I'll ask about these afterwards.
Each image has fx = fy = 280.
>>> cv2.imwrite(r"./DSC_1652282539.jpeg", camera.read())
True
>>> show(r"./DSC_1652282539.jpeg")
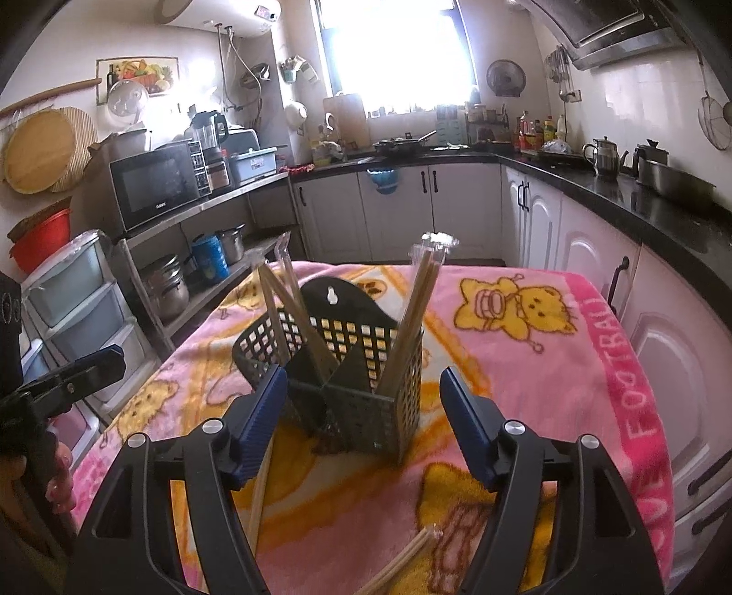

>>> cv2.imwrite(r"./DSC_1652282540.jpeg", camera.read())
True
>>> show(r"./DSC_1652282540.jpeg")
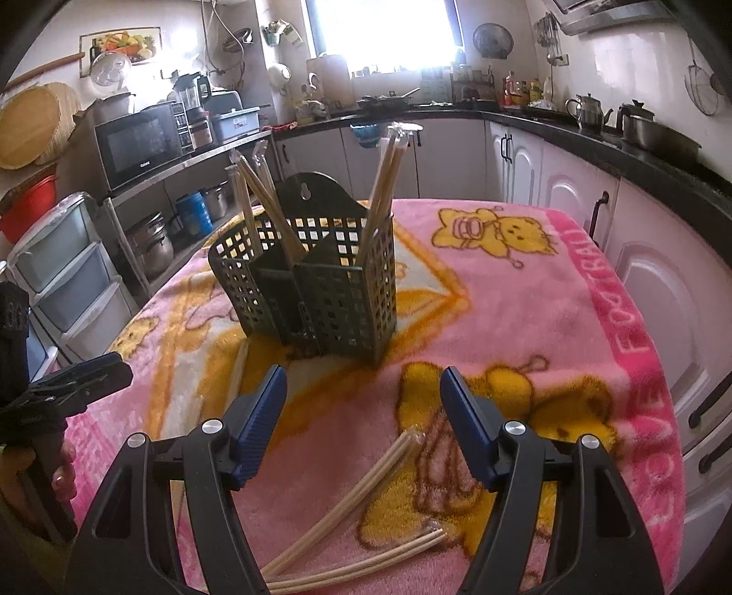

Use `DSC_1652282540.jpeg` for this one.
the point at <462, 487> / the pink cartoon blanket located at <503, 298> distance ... 0.7 feet.
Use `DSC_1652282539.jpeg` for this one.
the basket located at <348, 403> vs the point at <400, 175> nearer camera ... The basket located at <348, 403>.
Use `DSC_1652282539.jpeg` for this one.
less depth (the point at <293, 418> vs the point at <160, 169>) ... The point at <293, 418>.
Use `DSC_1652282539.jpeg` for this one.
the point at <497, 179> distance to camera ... 4.3 feet.
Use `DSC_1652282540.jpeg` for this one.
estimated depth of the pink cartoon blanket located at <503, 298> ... 1.0 feet.
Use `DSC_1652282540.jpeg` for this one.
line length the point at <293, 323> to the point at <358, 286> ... 0.3 feet.
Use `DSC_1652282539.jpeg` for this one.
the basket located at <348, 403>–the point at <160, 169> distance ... 3.6 feet.
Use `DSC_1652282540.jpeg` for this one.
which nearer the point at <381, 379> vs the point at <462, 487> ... The point at <462, 487>.
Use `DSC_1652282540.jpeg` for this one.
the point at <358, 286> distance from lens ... 0.7 feet.
